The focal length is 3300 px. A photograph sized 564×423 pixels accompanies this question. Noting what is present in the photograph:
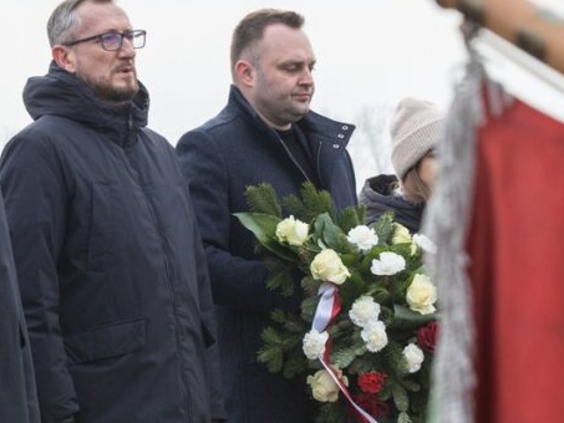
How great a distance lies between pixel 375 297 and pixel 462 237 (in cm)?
878

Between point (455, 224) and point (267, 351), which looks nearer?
point (455, 224)

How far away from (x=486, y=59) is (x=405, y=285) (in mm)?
8843

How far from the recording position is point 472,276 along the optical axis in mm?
4050

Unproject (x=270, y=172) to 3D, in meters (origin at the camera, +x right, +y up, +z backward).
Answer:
(-0.05, 0.16, -13.65)

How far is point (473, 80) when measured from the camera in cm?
400

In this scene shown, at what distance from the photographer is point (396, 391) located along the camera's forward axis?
1266 cm

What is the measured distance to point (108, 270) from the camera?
11.9m

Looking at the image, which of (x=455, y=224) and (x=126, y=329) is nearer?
(x=455, y=224)

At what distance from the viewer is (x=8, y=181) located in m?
12.0

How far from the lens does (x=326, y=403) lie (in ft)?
42.0

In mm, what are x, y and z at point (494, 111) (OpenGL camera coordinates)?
(259, 122, -4028)

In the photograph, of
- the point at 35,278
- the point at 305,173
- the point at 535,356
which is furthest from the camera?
the point at 305,173

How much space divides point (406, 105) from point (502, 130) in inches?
419

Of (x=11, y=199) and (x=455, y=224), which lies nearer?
(x=455, y=224)

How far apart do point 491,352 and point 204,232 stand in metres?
9.42

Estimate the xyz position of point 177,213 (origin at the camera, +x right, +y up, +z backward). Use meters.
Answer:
(-0.40, -0.01, -12.49)

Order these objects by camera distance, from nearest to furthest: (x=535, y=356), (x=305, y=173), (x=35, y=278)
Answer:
(x=535, y=356), (x=35, y=278), (x=305, y=173)

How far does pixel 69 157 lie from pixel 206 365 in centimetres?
106

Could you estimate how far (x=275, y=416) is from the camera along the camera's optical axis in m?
13.1

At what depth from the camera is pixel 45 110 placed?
41.0 ft

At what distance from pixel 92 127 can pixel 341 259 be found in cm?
110

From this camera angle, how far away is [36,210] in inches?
464
